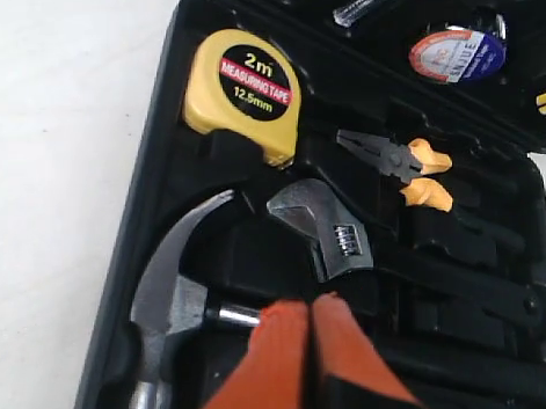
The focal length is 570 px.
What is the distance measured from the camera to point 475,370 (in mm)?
288

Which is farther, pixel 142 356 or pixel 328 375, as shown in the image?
pixel 142 356

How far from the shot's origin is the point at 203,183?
0.238 metres

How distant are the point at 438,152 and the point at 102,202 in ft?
0.658

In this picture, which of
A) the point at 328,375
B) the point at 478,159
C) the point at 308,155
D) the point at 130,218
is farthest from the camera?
the point at 478,159

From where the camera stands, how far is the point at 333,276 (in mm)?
258

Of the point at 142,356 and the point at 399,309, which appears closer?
the point at 142,356

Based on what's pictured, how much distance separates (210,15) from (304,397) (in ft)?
0.746

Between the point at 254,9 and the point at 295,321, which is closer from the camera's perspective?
the point at 295,321

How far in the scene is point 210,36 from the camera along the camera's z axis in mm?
271

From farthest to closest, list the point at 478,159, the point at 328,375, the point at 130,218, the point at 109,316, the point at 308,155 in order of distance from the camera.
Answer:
the point at 478,159, the point at 308,155, the point at 130,218, the point at 109,316, the point at 328,375

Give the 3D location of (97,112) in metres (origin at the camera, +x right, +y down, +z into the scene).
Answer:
(-0.077, -0.041, 0.259)

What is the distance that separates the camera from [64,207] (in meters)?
0.237

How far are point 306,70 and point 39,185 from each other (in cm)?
14.0

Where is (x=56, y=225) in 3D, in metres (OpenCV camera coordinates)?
(-0.086, 0.008, 0.233)

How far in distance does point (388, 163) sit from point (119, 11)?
15.8cm

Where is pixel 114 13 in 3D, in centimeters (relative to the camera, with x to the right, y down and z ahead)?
(-7.6, -9.3, 28.1)

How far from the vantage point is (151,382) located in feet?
0.669

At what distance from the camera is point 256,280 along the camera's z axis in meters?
0.239

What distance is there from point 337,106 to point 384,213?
0.205ft

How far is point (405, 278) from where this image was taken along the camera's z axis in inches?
11.25

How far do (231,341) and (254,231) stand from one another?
0.049 metres

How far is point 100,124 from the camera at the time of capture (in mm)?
257
